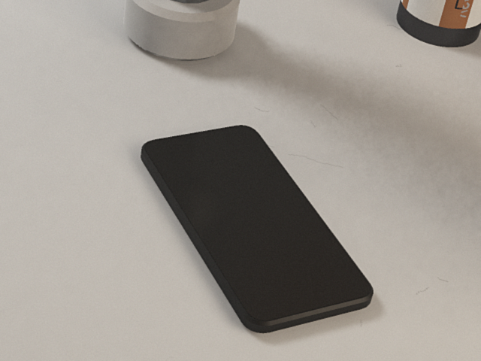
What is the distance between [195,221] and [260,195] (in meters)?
0.044

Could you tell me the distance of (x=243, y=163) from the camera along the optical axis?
66.9cm

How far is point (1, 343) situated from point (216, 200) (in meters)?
0.146

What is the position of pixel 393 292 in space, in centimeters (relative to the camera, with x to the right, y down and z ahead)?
(7.8, 5.7, 61.7)

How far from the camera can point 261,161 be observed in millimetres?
673

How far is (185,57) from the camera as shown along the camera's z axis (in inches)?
29.48

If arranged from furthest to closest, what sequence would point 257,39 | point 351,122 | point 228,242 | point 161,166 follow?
1. point 257,39
2. point 351,122
3. point 161,166
4. point 228,242

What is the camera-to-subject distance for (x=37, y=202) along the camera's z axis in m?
0.632

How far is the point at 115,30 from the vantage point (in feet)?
2.530

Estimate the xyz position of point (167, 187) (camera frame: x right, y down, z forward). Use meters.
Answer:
(-0.039, 0.004, 0.644)

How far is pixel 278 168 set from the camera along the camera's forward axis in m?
0.670

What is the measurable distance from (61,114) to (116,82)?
4.8 centimetres

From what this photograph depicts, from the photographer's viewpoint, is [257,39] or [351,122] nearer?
[351,122]

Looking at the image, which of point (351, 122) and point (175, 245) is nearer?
point (175, 245)

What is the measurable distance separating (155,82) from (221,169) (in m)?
0.098

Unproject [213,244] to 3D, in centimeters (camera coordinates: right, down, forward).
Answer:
(-1.4, 3.2, 61.4)

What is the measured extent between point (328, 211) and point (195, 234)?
0.083m

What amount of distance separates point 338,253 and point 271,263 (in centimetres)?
3.7

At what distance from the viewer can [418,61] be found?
31.25 inches

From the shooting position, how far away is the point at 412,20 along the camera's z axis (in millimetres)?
812

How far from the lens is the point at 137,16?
2.442 feet

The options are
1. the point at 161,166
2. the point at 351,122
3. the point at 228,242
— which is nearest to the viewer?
the point at 228,242
